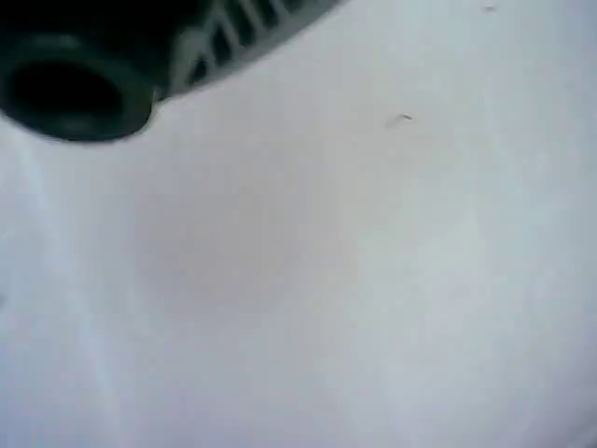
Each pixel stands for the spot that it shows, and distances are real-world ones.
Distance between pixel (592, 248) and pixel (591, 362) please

5.5 centimetres

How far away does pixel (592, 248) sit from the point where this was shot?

19.9 centimetres

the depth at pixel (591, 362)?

20.1 centimetres

